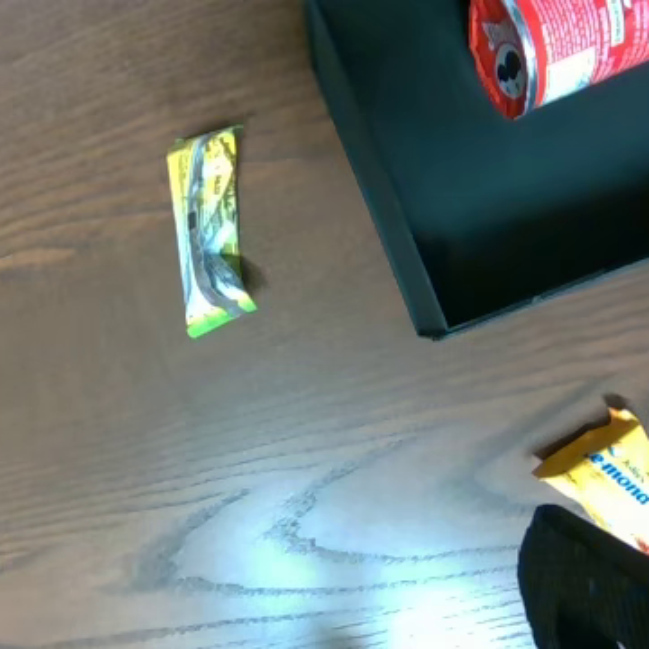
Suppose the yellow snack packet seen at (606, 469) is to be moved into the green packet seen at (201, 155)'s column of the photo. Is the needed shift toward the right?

no

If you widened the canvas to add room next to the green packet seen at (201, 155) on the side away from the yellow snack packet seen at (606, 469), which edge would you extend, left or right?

left

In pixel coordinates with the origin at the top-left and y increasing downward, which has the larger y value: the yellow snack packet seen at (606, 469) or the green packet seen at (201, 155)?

the yellow snack packet

